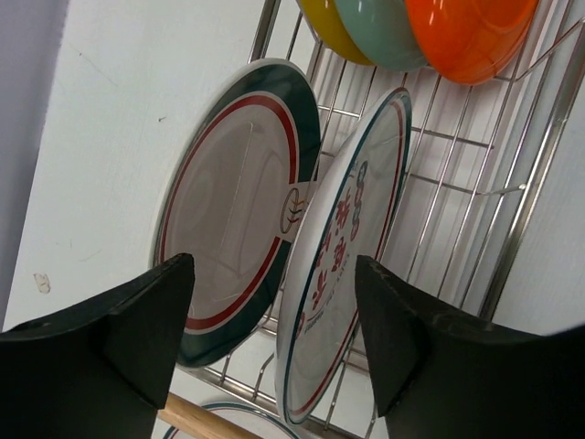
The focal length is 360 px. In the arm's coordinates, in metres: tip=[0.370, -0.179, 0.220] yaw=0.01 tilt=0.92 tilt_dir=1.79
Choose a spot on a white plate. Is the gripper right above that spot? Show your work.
White plate: at (343, 264)
Where the gripper would land: (339, 241)
Error right in the image ≈ 0.015 m
Error up in the image ≈ -0.013 m
Image right, in the arm's axes = (cos(yaw), sin(yaw)) = (cos(0.01), sin(0.01)) = (1.000, 0.010)
Image up, in the arm's axes = (-sin(yaw), cos(yaw)) = (-0.010, 1.000)
Move = error right × image right + error up × image up = 0.015 × (1.000, 0.010) + (-0.013) × (-0.010, 1.000) = (0.015, -0.013) m
Goal = tip + move = (0.370, -0.179) + (0.015, -0.013) = (0.385, -0.192) m
Distance to move = √(0.015² + (-0.013)²) = 0.01985 m
Lined up (within 0.02 m)? 0.01985 < 0.02, so yes
